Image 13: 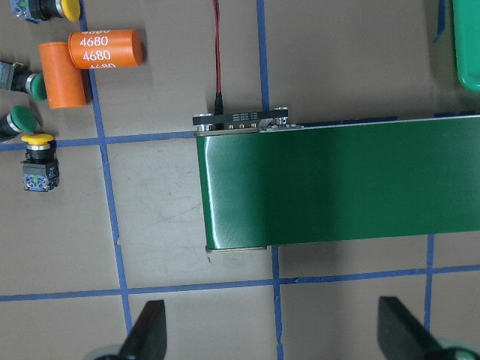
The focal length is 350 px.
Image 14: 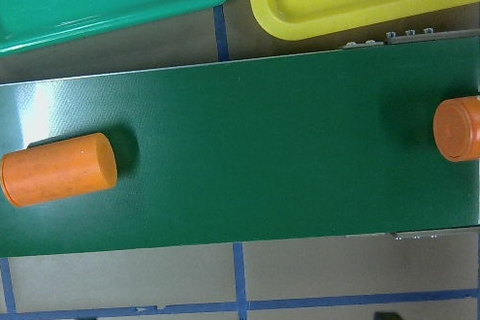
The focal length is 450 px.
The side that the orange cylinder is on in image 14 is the left.
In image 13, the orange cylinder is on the left.
